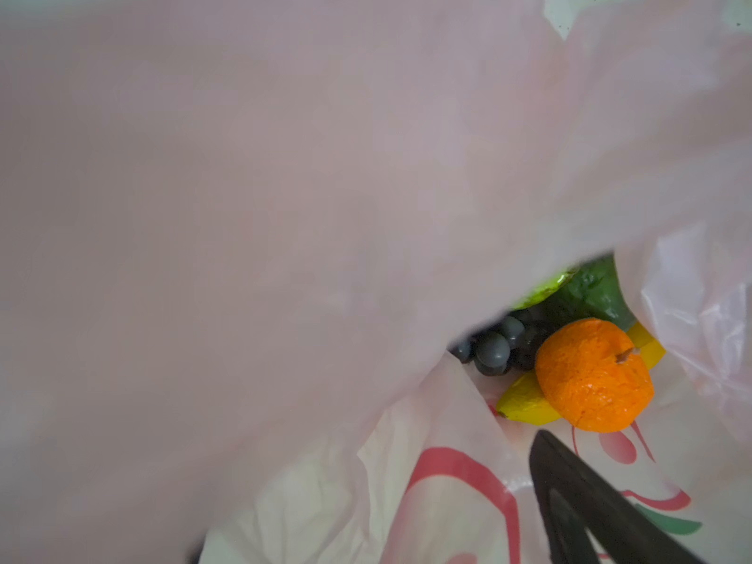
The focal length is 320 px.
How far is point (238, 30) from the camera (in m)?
0.207
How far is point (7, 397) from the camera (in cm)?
16.3
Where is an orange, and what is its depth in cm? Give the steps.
Location: (596, 386)
Endpoints: (551, 405), (636, 349)
Size in the image = √((636 - 551)² + (405 - 349)²) = 102 px
Physical size ≈ 5.3 cm
Distance from the camera = focal length · physical size / size in the image = 320 · 5.3 / 102 = 16.6 cm
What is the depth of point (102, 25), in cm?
18.9
